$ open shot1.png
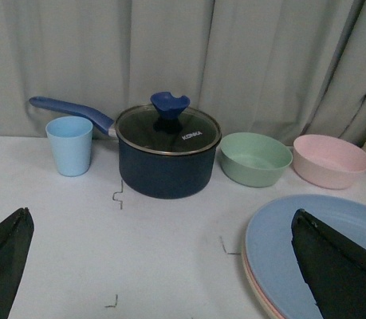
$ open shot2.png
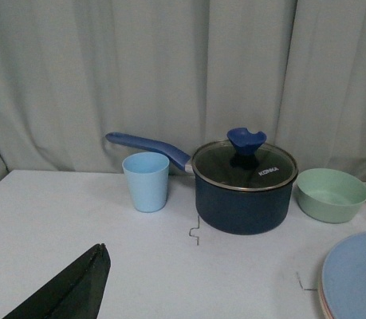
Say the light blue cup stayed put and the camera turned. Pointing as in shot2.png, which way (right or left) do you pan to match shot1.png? right
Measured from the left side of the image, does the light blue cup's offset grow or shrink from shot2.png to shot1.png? shrink
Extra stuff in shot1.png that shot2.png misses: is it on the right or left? right
